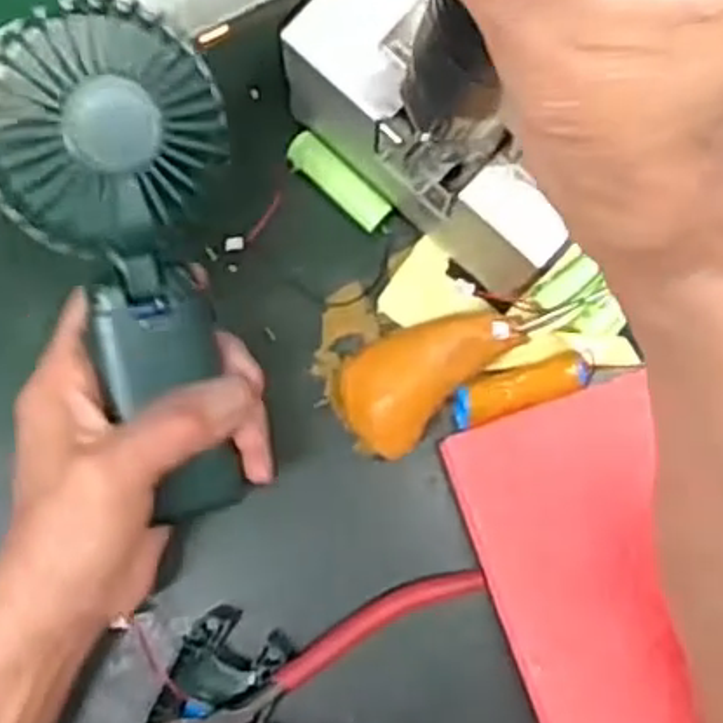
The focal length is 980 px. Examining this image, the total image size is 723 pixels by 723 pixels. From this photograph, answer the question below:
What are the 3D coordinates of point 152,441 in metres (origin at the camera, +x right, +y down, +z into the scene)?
(-0.071, 0.027, 0.330)

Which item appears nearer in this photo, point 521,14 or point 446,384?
point 521,14

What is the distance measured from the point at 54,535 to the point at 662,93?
0.794ft

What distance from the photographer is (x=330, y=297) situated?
0.42 metres

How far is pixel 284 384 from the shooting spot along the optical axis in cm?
42.1

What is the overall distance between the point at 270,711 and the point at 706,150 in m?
0.30

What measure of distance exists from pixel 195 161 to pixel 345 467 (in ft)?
0.60

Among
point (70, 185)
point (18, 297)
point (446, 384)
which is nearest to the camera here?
point (70, 185)

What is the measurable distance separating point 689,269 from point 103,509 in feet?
0.68

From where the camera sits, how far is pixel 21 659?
1.099 feet

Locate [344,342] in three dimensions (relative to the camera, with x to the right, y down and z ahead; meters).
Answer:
(-0.008, -0.008, 0.419)

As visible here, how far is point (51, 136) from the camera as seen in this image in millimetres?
326

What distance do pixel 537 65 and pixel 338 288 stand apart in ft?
0.87

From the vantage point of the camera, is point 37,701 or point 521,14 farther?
point 37,701

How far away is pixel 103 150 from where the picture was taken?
0.33 metres

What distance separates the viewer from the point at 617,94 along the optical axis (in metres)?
0.16

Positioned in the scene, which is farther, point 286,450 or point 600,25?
point 286,450

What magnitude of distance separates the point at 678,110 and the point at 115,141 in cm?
21.3

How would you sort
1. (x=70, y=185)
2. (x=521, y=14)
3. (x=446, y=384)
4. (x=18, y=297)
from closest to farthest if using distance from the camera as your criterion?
(x=521, y=14), (x=70, y=185), (x=446, y=384), (x=18, y=297)

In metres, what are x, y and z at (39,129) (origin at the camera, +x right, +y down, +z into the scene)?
(-0.107, -0.076, 0.326)

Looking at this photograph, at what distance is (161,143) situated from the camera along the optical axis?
1.101ft

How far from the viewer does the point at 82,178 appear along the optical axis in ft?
1.08

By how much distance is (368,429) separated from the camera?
0.39 meters
